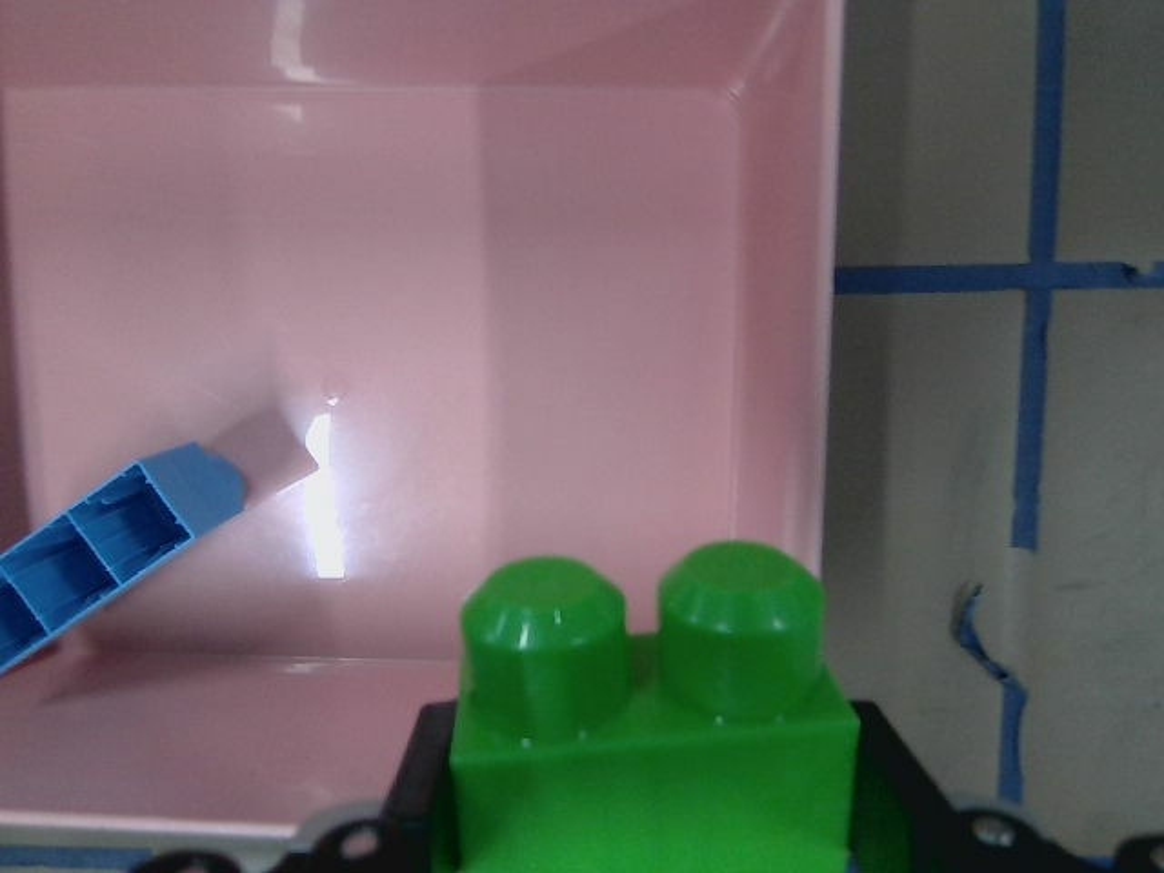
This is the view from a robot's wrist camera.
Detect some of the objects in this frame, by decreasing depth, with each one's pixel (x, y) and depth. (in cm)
blue tape: [1010, 779], 34.0 cm
blue tape: [1028, 450], 32.3 cm
pink plastic bin: [517, 277], 31.7 cm
blue tape: [1044, 275], 31.4 cm
blue toy block: [155, 508], 31.2 cm
blue tape: [1050, 35], 30.3 cm

